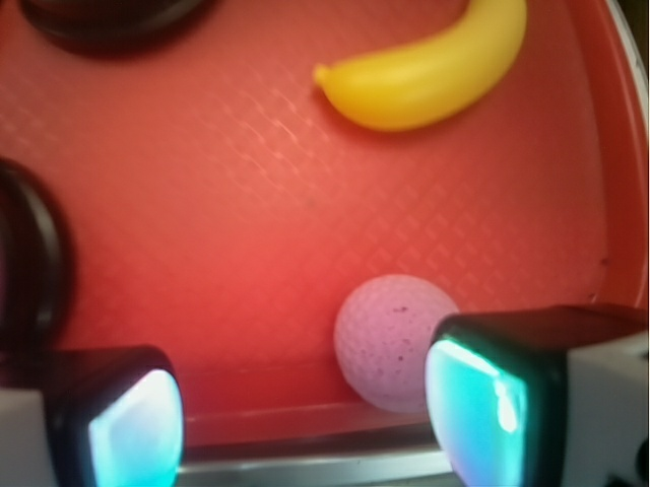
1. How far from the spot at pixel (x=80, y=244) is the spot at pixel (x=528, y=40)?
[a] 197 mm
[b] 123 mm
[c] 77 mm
[a]
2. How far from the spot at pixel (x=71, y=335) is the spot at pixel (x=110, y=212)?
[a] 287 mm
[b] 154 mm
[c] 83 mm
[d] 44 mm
[d]
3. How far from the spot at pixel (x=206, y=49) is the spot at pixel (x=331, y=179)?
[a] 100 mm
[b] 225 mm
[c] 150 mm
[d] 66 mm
[d]
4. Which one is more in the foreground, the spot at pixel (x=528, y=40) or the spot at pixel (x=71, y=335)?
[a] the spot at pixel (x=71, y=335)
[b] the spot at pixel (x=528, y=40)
[a]
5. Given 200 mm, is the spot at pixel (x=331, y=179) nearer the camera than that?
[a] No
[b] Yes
[b]
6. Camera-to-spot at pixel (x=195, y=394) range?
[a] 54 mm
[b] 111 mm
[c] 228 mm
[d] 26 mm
[b]
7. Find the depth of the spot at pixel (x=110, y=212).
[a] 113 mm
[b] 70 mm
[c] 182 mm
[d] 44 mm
[a]
